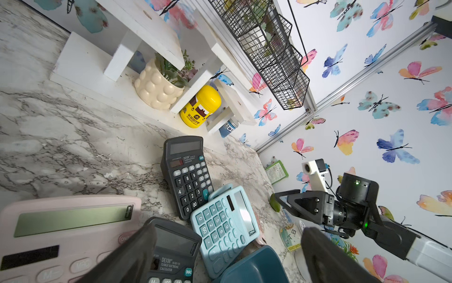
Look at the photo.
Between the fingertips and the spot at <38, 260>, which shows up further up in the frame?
the fingertips

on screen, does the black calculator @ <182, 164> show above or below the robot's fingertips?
above

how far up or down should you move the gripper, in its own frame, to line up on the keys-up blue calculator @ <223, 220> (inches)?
8 inches down

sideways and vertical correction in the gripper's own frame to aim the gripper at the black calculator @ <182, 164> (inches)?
4 inches left, 4 inches down

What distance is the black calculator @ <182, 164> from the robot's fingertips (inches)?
approximately 10 inches

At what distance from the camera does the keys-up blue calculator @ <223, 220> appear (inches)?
approximately 13 inches

